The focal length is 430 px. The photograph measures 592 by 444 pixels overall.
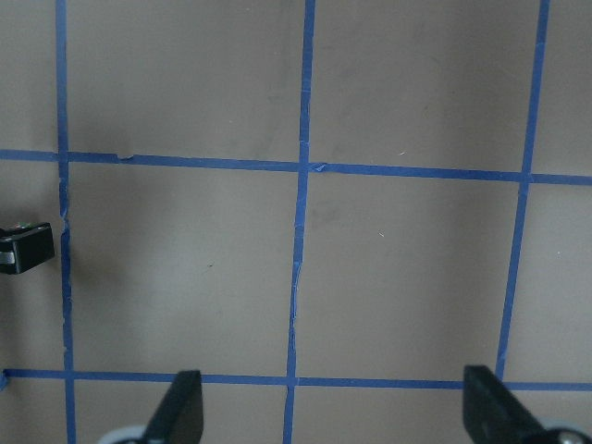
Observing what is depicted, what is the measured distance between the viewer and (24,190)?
0.434 meters

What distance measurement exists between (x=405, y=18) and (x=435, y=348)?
350mm

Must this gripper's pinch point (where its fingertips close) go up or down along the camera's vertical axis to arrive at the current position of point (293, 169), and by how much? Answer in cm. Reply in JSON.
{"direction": "up", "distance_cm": 11.3}

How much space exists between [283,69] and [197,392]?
35.4 cm

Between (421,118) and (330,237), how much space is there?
15.3 cm

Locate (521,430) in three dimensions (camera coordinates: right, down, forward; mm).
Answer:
(58, 53, 110)

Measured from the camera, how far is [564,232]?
18.23 inches

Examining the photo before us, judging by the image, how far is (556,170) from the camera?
17.79 inches

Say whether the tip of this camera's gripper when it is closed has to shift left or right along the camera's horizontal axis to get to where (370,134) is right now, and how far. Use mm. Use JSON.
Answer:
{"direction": "right", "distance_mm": 62}

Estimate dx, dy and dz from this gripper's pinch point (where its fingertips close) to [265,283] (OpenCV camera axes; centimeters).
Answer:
(-4.7, 0.7, 29.9)

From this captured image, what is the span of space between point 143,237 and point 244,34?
228 millimetres

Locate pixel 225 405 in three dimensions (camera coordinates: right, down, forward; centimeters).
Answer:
(-8.1, 20.4, 48.1)

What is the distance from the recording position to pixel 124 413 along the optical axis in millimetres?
477

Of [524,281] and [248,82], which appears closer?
[248,82]

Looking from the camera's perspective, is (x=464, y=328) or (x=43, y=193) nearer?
(x=43, y=193)

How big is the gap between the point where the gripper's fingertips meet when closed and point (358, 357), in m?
0.334

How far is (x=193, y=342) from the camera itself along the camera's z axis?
467 millimetres

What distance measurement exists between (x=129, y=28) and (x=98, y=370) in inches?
14.09

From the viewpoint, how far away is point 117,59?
16.46 inches

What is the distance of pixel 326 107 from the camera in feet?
1.421

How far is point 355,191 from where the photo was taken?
1.468ft

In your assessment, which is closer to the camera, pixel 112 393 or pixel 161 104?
pixel 161 104

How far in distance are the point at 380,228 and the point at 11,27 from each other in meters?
0.414

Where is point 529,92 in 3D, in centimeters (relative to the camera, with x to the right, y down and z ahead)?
(23.7, -13.4, 43.8)

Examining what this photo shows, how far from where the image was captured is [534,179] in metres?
0.453
